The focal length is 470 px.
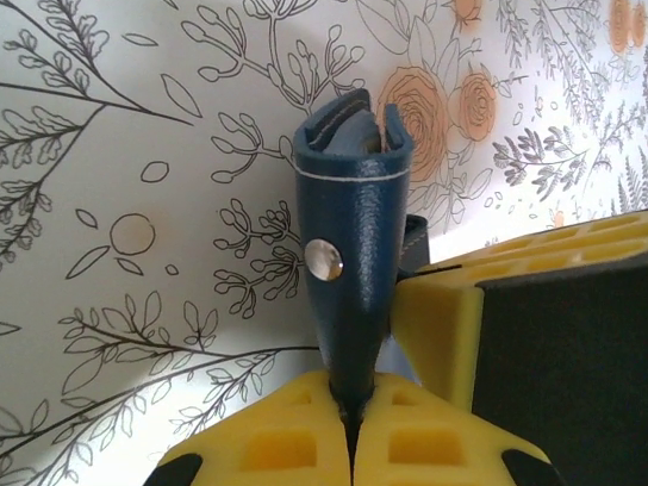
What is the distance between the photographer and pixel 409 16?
0.145m

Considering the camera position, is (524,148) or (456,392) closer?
(456,392)

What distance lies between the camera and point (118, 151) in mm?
93

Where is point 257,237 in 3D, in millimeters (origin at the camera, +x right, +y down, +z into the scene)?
(-17, -1, 118)

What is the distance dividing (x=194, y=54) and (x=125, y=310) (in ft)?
0.186

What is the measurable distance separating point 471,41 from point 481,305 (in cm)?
12.6

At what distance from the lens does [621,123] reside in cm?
29.8

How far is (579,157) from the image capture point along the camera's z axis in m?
0.256

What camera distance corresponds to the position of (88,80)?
8.8 centimetres

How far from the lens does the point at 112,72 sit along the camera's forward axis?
9.1cm

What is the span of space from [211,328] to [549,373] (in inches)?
2.92

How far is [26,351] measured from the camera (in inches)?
3.45

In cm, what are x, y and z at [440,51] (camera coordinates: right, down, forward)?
(4.0, -6.7, 15.8)

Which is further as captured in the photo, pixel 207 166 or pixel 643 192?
pixel 643 192

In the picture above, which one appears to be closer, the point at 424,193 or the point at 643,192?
the point at 424,193

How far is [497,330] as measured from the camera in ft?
0.271

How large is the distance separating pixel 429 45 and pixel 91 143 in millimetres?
113

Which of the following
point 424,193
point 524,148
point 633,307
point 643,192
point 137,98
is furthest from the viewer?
point 643,192

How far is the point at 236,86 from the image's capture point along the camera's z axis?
108 mm

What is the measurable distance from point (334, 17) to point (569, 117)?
172mm

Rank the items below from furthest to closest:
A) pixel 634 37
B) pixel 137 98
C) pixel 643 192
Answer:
pixel 643 192 → pixel 634 37 → pixel 137 98

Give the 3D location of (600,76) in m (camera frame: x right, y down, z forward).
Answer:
(0.164, -0.098, 0.263)

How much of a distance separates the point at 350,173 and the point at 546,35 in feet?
0.637
